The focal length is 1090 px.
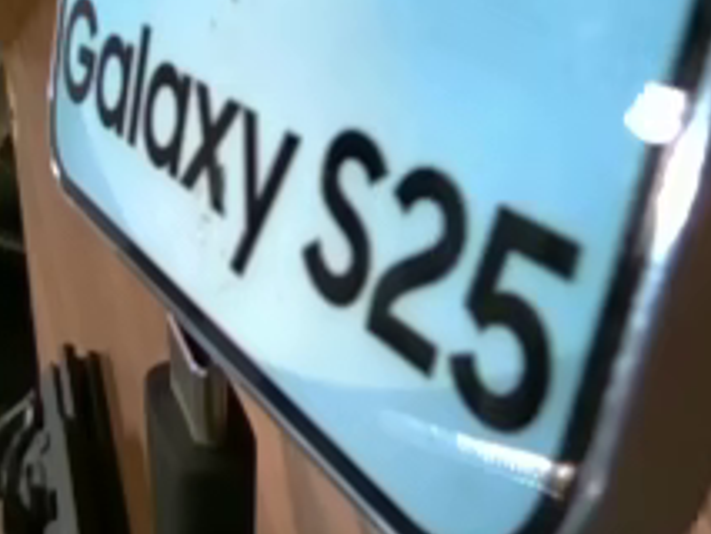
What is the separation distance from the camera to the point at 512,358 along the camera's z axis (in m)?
0.04

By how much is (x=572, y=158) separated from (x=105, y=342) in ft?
1.63

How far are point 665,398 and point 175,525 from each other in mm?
54

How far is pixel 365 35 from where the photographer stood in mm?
51

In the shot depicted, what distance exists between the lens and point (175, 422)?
0.09 metres

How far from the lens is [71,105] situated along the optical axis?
86mm

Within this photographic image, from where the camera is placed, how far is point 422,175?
47 millimetres

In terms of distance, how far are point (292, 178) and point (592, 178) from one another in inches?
0.82

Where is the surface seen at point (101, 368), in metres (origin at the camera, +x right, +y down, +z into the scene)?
(-0.122, 0.049, 0.508)

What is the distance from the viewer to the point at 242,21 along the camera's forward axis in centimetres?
6.1

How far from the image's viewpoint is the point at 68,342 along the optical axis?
51.9 cm

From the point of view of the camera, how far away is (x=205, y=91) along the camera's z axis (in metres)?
0.07

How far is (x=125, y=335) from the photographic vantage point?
49.9 cm

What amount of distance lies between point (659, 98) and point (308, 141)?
2.2 cm

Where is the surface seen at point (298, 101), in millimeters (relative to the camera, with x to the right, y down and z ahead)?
(-3, -9, 56)

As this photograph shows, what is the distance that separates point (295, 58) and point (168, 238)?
0.02 meters

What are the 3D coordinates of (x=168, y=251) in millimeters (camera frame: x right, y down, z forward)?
(-12, -1, 70)
